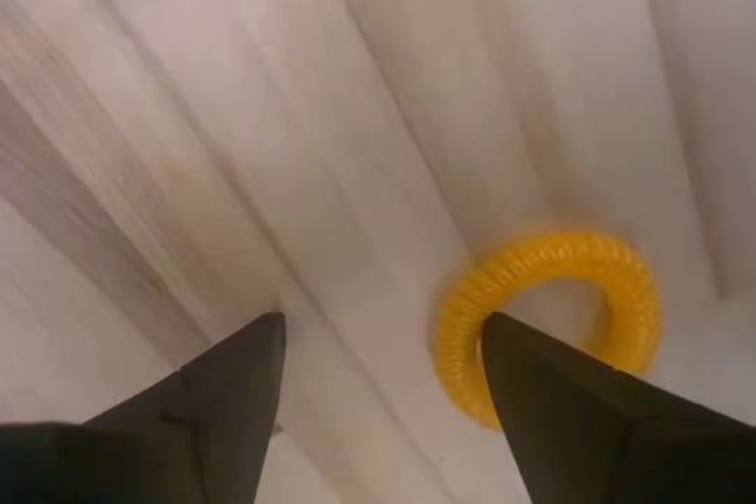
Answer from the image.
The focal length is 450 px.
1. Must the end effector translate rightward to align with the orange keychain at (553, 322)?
yes
